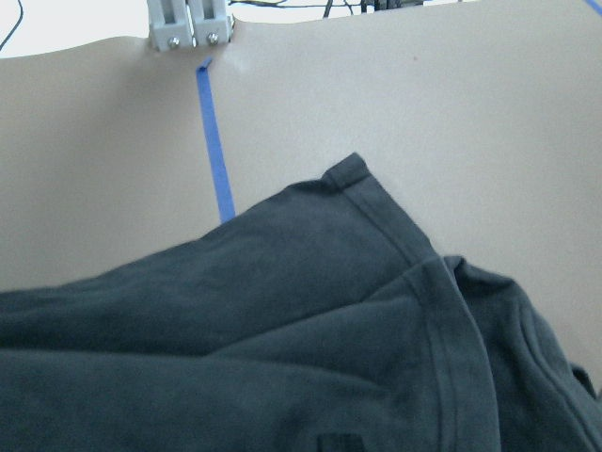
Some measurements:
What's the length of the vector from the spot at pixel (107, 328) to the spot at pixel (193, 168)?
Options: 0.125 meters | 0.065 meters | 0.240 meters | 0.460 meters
0.125 meters
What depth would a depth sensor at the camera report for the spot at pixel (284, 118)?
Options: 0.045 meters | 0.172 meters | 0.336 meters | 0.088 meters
0.336 meters
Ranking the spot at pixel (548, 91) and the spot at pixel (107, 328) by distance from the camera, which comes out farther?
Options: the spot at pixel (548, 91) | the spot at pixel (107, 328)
the spot at pixel (548, 91)
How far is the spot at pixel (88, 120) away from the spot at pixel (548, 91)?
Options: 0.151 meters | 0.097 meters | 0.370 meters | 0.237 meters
0.370 meters
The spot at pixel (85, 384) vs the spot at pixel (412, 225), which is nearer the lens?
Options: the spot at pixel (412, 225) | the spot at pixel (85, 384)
the spot at pixel (85, 384)
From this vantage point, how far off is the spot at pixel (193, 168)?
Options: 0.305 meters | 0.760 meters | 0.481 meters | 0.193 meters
0.305 meters
